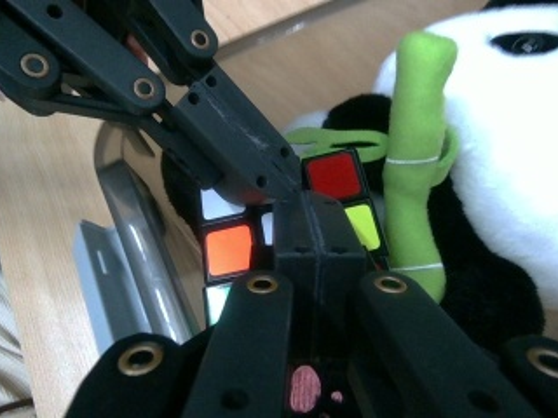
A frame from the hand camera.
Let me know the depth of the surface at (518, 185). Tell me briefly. The camera is 5.0 inches from the surface at (518, 185).
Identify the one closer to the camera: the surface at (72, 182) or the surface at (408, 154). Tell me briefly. Closer: the surface at (408, 154)
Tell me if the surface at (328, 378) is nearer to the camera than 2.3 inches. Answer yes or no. no
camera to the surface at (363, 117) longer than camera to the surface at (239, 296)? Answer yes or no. yes
